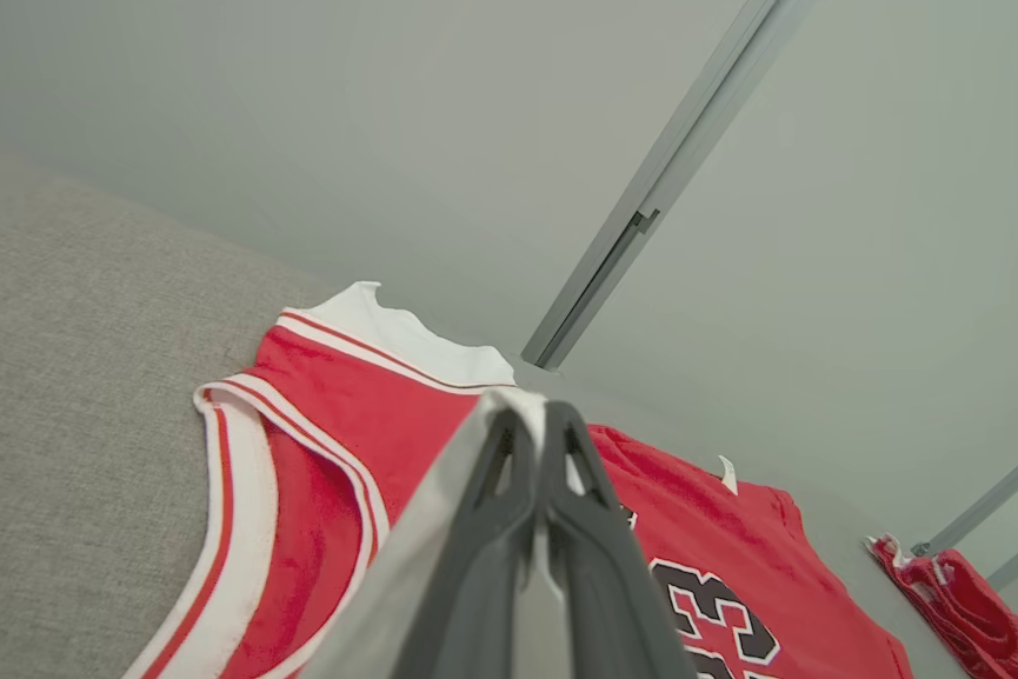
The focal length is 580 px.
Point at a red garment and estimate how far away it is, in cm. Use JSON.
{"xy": [1004, 653], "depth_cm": 44.5}
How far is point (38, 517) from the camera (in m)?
0.17
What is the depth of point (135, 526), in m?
0.18
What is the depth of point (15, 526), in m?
0.17
